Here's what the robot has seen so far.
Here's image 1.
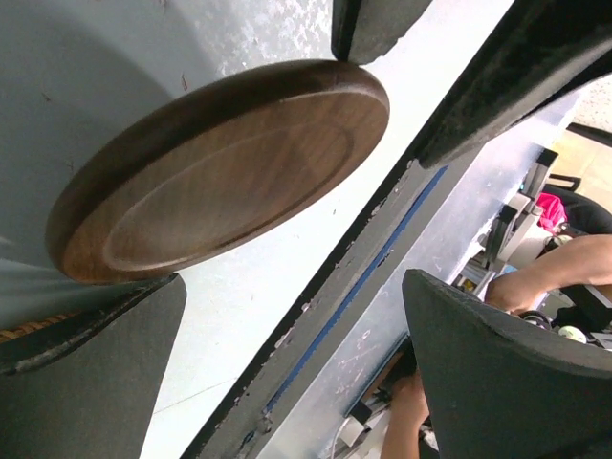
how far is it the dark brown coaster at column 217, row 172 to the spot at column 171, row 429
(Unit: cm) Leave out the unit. 18.3
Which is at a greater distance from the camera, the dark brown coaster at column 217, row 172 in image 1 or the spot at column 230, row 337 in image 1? spot at column 230, row 337 in image 1
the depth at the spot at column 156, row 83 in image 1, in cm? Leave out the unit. 10.1
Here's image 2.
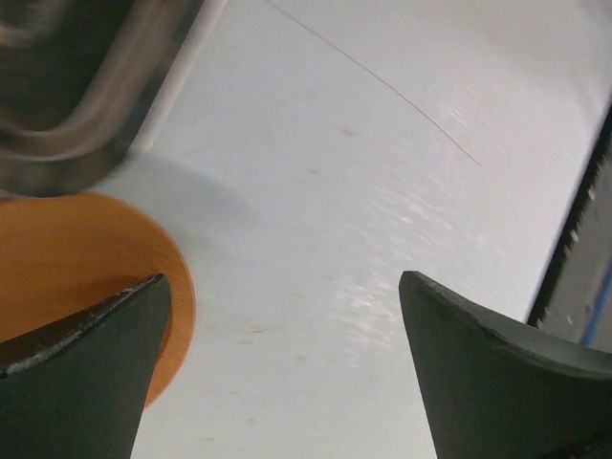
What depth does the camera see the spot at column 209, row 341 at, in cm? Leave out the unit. 17.0
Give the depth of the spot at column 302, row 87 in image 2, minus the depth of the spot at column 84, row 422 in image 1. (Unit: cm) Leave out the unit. 8.8
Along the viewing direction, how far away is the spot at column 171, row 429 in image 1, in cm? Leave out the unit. 21.4
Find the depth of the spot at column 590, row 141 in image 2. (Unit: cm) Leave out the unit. 29.2
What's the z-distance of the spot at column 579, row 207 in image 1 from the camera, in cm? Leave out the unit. 203.8
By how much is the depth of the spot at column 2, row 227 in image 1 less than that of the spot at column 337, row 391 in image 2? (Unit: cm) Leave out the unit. 11.8
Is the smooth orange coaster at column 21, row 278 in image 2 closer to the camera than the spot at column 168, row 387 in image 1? Yes
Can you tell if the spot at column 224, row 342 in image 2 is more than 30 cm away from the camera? No
